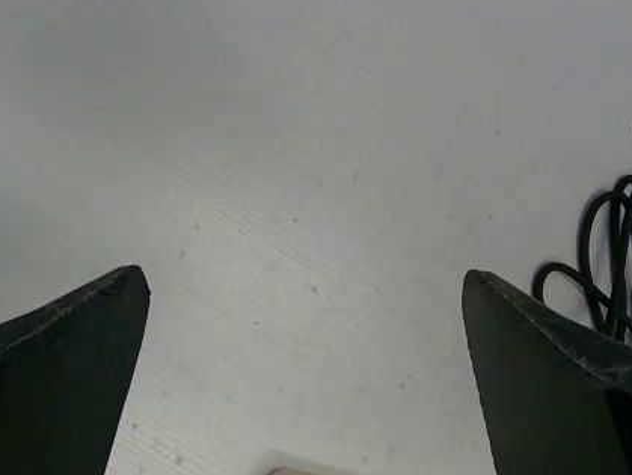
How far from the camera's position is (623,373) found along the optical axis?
8.2 centimetres

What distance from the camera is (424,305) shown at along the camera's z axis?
1.379 feet

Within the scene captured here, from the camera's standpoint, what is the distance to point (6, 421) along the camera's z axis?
0.292ft

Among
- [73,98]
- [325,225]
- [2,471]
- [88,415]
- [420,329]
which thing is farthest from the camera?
[420,329]

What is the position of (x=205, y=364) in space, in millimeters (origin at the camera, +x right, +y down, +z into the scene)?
(-68, 78, 368)

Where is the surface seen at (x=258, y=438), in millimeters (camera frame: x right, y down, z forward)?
(-36, 127, 380)

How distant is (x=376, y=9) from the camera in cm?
40.0

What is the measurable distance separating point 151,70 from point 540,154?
292 mm

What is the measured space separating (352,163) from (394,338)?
0.407 feet

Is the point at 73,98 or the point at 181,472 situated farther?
the point at 181,472

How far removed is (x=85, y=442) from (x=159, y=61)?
0.922ft

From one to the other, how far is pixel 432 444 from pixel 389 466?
3.6 cm

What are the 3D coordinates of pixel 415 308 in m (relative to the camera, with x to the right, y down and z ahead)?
(0.070, 0.050, 0.418)

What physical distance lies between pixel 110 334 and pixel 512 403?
0.08 m

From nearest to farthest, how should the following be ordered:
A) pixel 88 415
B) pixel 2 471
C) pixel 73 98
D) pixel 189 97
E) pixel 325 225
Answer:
pixel 2 471
pixel 88 415
pixel 73 98
pixel 189 97
pixel 325 225

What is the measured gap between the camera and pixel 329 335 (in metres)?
0.40

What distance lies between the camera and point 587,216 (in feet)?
1.53

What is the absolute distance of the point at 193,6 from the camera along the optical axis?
0.36 meters

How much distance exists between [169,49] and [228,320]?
6.69 inches

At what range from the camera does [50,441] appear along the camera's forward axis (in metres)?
0.10

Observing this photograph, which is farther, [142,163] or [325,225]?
[325,225]

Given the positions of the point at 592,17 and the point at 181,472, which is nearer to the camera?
the point at 181,472

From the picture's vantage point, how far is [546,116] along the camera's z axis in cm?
45.3
